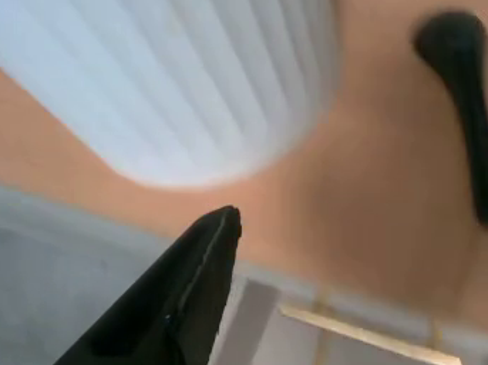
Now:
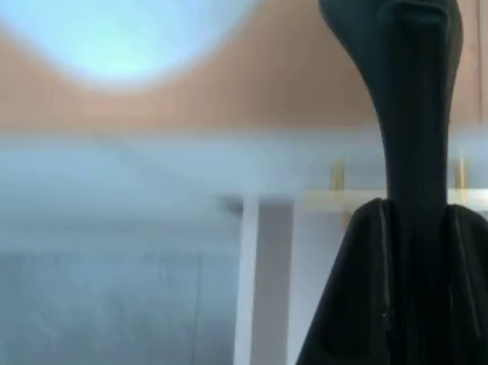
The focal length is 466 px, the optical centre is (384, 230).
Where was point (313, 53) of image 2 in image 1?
[324, 206]
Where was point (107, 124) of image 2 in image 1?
[119, 213]
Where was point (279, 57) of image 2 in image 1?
[293, 200]
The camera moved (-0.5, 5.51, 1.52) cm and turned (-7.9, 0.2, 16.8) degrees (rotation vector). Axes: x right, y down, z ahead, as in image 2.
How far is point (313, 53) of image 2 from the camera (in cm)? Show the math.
Same point in image 1: (324, 206)
Lens distortion: small
With the camera's turn undone = (324, 206) rotated by (7.9, -0.2, -16.8) degrees = (308, 161)
Shift in y = 161 − 53 = 108 px
Pixels from centre = 161 − 230 = -69 px
Depth = (focal length × move down − pixels from centre × move ahead) / shift = (466 × 5.51 − (-69) × 1.52) / 108 = (2567.66 − (-104.88)) / 108 = 2672.54 / 108 = 24.7 cm
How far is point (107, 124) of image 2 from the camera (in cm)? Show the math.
Same point in image 1: (119, 213)
Lens distortion: small
With the camera's turn undone = (119, 213) rotated by (7.9, -0.2, -16.8) degrees = (113, 227)
Shift in y = 227 − 124 = 103 px
Pixels from centre = 227 − 230 = -3 px
Depth = (focal length × move down − pixels from centre × move ahead) / shift = (466 × 5.51 − (-3) × 1.52) / 103 = (2567.66 − (-4.56)) / 103 = 2572.22 / 103 = 25.0 cm
